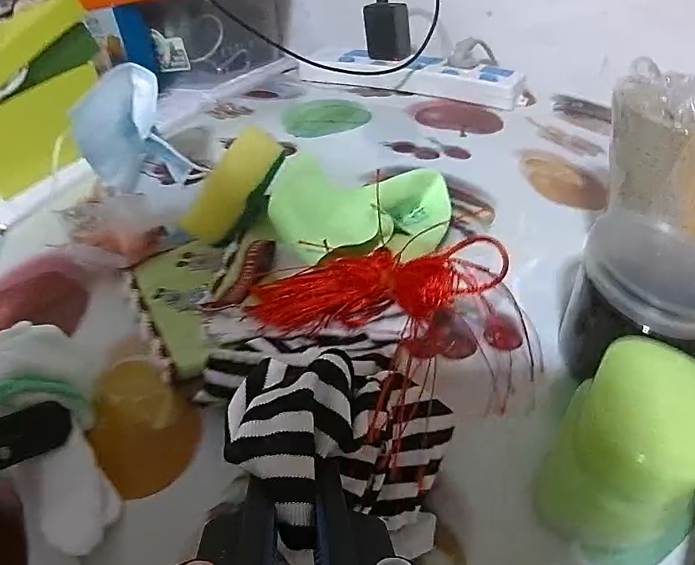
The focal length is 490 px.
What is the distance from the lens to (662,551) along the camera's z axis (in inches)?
5.36

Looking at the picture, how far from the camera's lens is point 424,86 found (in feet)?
1.611

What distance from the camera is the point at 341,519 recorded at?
89 millimetres

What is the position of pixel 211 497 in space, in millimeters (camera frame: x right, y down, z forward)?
(-50, 80, 166)

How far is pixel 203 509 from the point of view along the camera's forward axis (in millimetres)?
162

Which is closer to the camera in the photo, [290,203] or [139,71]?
[290,203]

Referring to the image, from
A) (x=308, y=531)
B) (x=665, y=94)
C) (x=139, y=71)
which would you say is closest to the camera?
(x=308, y=531)

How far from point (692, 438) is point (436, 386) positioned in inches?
4.43

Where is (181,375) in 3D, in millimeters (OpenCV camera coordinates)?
(-74, 40, 205)

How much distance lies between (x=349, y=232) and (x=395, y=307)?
1.62 inches

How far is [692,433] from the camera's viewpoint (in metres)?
0.111

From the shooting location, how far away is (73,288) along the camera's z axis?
0.878ft

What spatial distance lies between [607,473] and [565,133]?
0.380 meters

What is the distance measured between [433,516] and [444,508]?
0.43 inches

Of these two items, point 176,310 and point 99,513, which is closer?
point 99,513

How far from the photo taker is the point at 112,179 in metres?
0.322

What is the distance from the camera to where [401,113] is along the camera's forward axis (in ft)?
1.482

